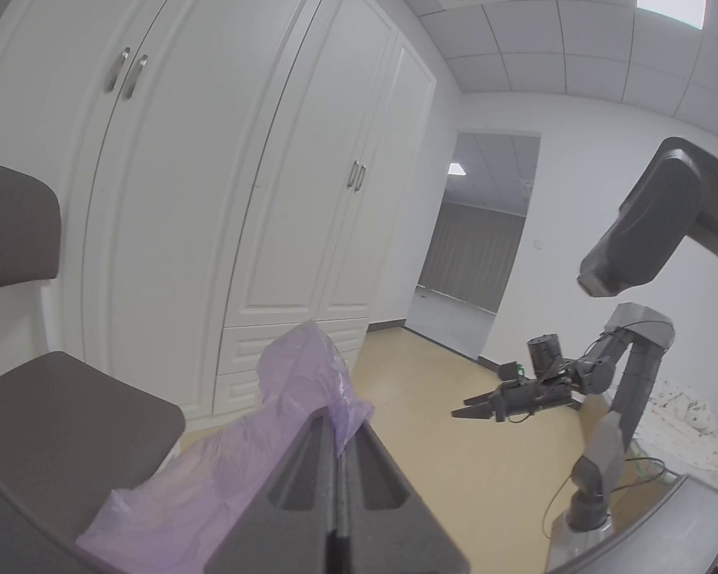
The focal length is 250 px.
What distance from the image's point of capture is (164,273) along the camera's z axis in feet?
1.752

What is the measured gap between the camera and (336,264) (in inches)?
39.93

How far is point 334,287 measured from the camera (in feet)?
3.455

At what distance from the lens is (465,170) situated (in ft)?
15.113

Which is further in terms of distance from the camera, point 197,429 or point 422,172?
point 422,172

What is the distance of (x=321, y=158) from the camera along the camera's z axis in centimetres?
78.2

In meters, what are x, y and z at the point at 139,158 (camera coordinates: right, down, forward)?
(-0.480, -0.286, 0.402)

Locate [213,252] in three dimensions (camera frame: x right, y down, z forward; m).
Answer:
(-0.395, -0.094, 0.621)

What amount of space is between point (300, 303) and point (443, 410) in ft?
3.720

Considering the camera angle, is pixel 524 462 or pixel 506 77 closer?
pixel 524 462

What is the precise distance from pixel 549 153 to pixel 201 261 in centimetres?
289.0

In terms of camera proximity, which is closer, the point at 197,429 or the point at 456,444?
the point at 197,429

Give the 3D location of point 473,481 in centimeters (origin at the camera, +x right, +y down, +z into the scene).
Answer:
(51.3, 84.1, 90.1)

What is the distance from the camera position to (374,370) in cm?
172.9

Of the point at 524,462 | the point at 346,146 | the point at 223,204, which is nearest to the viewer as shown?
the point at 223,204

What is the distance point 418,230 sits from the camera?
259.0 cm

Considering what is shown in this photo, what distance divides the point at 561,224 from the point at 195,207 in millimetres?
2682

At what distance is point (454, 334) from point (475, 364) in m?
0.942

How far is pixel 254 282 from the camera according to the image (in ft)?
2.481

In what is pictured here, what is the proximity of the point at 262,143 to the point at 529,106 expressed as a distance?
112.36 inches

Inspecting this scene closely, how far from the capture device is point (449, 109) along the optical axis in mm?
2335

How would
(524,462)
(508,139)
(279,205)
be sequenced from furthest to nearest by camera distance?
(508,139)
(524,462)
(279,205)

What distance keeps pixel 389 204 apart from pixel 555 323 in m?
1.987
